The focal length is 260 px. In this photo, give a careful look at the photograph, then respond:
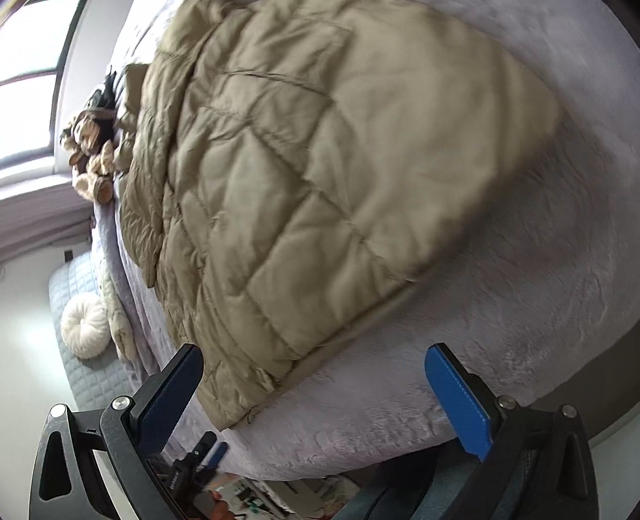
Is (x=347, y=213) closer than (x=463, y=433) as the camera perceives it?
No

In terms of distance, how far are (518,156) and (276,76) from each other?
152 mm

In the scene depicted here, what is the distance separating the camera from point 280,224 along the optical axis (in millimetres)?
159

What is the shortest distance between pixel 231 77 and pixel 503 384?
11.68 inches

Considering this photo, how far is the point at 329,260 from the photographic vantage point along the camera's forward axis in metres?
0.144

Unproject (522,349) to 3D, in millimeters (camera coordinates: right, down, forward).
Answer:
(109, 46, 104)

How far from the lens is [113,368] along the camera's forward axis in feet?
3.319

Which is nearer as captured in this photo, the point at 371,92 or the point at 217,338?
the point at 371,92

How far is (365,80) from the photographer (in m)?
0.111

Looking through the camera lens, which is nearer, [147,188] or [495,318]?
[495,318]

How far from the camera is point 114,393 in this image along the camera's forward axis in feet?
3.105

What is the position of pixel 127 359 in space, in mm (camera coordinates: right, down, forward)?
(-753, 382, 777)

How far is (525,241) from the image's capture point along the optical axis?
0.327 feet

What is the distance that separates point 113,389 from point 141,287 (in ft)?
2.767

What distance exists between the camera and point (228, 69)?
18.0 centimetres

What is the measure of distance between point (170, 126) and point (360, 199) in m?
0.279

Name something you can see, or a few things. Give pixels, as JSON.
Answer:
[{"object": "white round cushion", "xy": [83, 330]}]

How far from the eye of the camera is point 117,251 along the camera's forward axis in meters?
0.775
